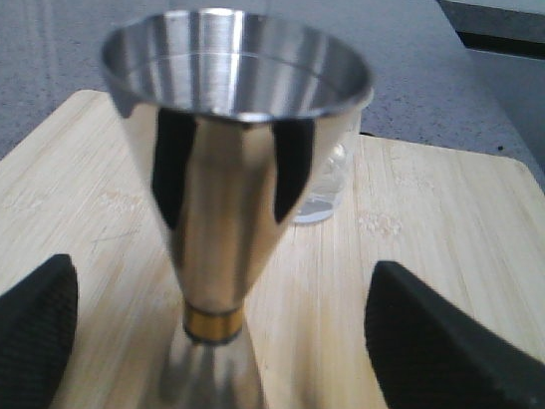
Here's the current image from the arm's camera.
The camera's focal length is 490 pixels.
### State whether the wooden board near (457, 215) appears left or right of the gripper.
right

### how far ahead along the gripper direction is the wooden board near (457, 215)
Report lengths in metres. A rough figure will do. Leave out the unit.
0.12

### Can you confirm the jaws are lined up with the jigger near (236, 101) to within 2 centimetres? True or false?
false

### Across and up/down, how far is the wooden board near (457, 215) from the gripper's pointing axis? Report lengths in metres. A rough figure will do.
0.12 right, then 0.04 down

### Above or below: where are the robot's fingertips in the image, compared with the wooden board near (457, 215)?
below

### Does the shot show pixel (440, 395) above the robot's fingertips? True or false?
false

